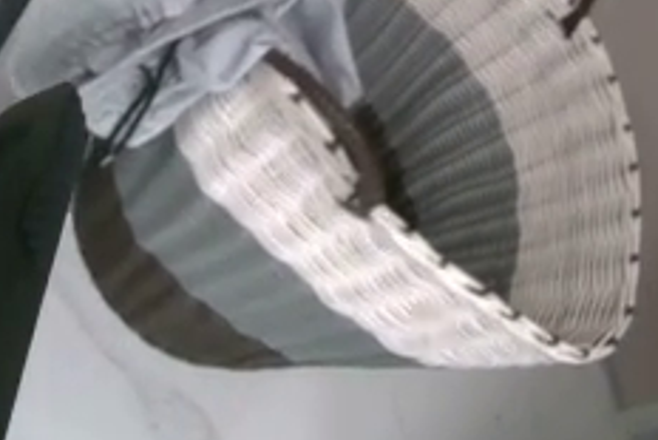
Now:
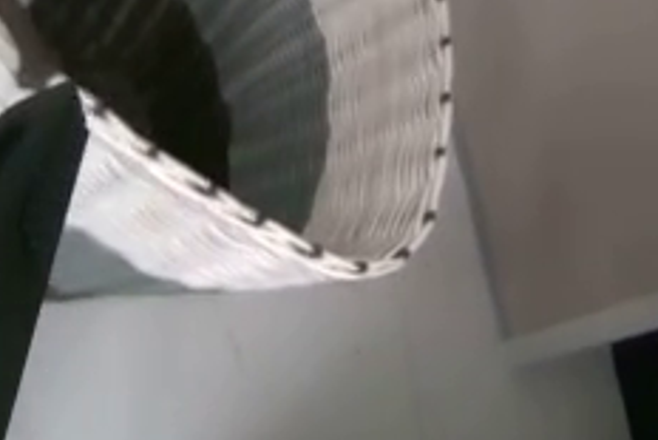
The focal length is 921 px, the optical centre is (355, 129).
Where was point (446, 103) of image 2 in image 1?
[636, 218]
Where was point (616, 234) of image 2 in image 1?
out of view
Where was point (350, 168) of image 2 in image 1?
[544, 267]
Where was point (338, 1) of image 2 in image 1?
[527, 123]
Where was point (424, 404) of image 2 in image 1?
out of view
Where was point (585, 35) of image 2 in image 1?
out of view
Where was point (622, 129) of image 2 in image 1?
out of view
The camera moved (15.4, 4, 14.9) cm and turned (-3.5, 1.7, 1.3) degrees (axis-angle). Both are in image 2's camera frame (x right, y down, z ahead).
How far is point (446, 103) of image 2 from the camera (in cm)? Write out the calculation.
In image 1: (636, 218)
Lens distortion: small
With the camera's turn undone = (636, 218) rotated by (3.5, -1.7, -1.3) degrees = (607, 155)
Parallax in x = 607 − 446 = 161 px
Pixels from centre = 607 − 355 = 252 px
Depth = (focal length × move right − pixels from centre × move ahead) ÷ parallax = (921 × 15.4 − 252 × 14.9) ÷ 161 = (14183.4 − 3754.8) ÷ 161 = 10428.6 ÷ 161 = 64.8 cm
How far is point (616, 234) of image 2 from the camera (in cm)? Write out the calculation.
In image 1: out of view, so can't triangulate
Depth by eye ≈ 112.3 cm
